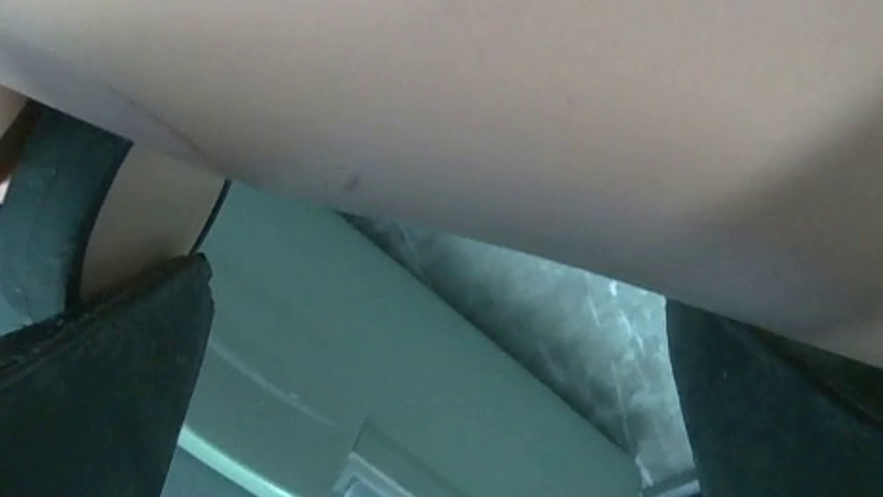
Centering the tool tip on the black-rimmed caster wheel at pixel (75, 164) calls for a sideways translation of 48 mm left.
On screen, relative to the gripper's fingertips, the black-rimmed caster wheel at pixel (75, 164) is higher.
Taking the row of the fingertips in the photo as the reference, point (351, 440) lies below it.
